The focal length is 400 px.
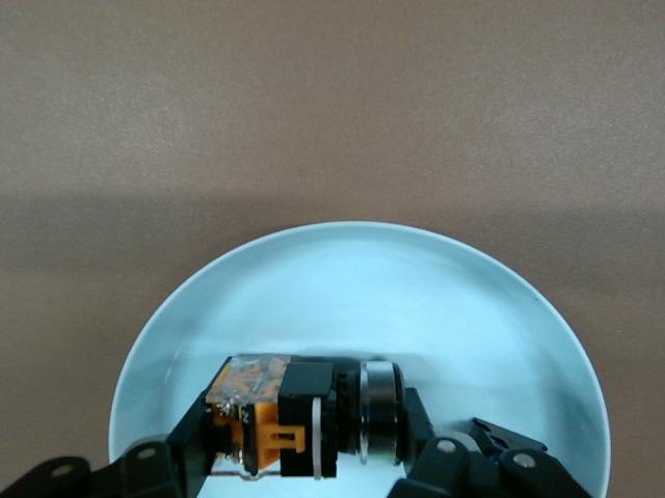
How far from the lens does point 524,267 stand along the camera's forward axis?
15.4 centimetres

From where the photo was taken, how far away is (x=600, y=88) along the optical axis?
142mm

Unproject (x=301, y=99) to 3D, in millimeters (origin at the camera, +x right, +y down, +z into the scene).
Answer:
(-13, -57, 148)

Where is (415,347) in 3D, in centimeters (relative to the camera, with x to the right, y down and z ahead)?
(3.1, 3.7, 15.9)

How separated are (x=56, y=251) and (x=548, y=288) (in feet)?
0.643

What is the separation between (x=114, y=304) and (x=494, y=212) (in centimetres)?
15.5

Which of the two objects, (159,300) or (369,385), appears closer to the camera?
(369,385)

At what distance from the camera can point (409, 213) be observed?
0.153 m

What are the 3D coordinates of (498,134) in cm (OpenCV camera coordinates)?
(5.9, -4.4, 14.7)

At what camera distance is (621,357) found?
0.158m

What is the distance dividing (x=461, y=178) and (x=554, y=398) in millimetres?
93

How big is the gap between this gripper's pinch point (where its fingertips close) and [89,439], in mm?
100

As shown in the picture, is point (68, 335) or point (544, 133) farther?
point (68, 335)

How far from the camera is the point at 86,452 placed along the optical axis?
176mm

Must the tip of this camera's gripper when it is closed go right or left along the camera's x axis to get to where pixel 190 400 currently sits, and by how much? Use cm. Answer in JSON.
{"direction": "left", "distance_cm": 5.0}

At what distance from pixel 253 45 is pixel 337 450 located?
0.143 metres

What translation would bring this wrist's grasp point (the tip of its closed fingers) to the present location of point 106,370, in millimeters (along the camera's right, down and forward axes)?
(-87, -12, 5)

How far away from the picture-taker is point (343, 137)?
149mm

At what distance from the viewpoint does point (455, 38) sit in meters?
0.142

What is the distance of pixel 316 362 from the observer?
148 mm

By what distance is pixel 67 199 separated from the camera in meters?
0.158

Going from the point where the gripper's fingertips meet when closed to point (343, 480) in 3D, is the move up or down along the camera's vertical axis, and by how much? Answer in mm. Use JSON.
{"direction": "down", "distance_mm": 34}

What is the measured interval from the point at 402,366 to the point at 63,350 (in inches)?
5.58

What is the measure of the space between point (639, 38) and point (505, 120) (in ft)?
0.169
